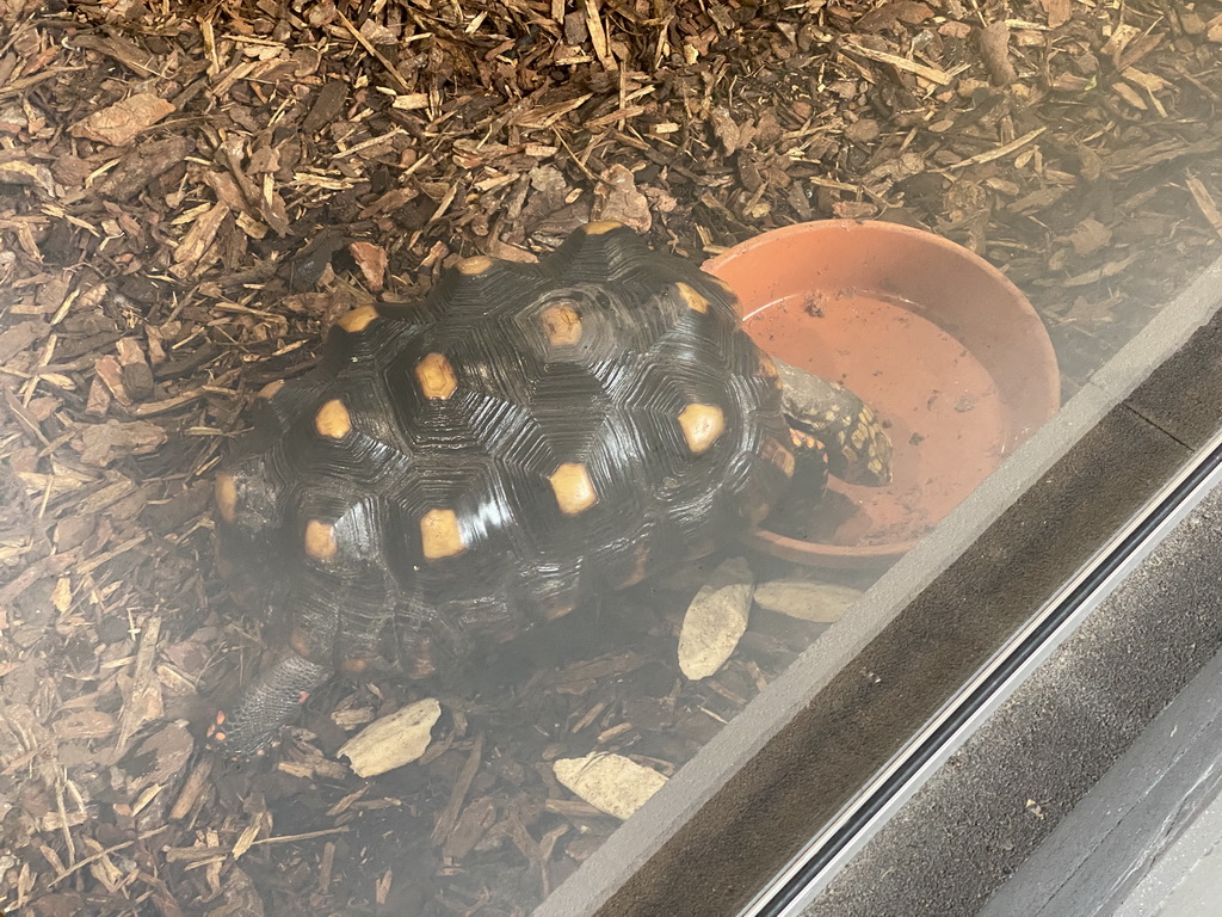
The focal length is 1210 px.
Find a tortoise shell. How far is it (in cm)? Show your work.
Location: (505, 453)
Opposite edges: (236, 536), (759, 350)
Apparent span = sqrt((759 - 236)**2 + (536 - 350)**2) = 555 px
Actual span ~ 29.7 cm
Distance = focal length * actual span / apparent span = 1210 * 29.7 / 555 = 64.8 cm
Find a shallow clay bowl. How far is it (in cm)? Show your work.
Location: (900, 364)
Opposite edges: (838, 220), (951, 509)
Apparent span = sqrt((951 - 838)**2 + (509 - 220)**2) = 310 px
Actual span ~ 16.7 cm
Distance = focal length * actual span / apparent span = 1210 * 16.7 / 310 = 65.2 cm
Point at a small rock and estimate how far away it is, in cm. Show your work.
Location: (716, 619)
Opposite edges: (691, 677), (742, 558)
Apparent span = sqrt((742 - 691)**2 + (677 - 558)**2) = 129 px
Actual span ~ 6.3 cm
Distance = focal length * actual span / apparent span = 1210 * 6.3 / 129 = 59.1 cm
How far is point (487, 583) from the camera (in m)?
0.64
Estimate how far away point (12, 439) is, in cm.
62.1
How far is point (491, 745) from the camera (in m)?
0.56
